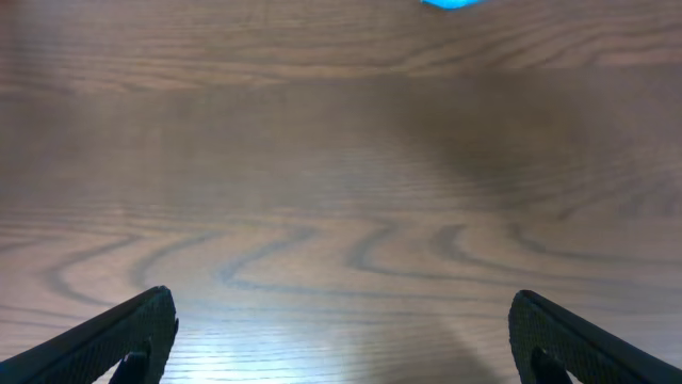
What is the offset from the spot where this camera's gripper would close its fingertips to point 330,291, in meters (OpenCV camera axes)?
(-0.007, 0.070, 0.263)

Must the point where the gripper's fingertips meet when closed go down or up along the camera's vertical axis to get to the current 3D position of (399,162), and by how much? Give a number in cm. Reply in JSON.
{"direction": "up", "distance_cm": 6.6}

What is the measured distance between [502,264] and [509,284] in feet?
0.069

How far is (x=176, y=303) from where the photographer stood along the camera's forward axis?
36.2 centimetres

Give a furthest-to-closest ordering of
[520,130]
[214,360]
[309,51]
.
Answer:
[309,51] > [520,130] > [214,360]

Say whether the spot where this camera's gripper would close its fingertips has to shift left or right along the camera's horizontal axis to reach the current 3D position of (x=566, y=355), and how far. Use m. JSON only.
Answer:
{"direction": "right", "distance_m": 0.049}

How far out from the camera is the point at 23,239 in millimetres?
385

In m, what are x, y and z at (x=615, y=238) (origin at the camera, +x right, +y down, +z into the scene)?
(0.290, 0.050, 0.357)

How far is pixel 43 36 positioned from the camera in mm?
447

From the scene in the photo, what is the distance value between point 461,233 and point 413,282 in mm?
73

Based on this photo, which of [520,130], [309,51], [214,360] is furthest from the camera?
[309,51]

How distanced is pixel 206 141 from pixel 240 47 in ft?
0.421

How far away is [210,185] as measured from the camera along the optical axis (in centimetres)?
39.0

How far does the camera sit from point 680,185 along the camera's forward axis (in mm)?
366

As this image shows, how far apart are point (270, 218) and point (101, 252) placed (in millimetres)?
190

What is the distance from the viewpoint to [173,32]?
17.32 inches

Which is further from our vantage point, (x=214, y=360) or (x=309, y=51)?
(x=309, y=51)

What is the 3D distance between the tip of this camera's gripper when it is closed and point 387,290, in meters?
0.274

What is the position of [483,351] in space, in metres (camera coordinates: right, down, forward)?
(0.143, 0.158, 0.338)

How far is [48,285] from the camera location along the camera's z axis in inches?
14.67

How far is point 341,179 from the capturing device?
15.15 inches

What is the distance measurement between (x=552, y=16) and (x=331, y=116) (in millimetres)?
300

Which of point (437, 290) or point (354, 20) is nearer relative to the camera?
point (437, 290)

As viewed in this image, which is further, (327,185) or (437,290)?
(327,185)

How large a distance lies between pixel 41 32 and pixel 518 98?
608 mm

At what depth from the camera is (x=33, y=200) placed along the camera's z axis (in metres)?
0.396

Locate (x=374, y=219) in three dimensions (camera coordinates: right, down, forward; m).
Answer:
(0.040, 0.031, 0.373)
